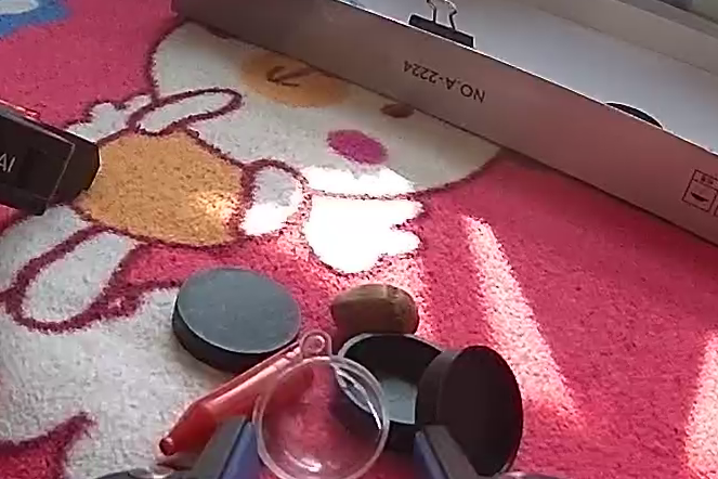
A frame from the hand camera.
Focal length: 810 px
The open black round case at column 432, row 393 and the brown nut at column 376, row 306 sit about 4.1cm from each other.
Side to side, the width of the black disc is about 3.3cm.
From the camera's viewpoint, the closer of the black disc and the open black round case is the open black round case.
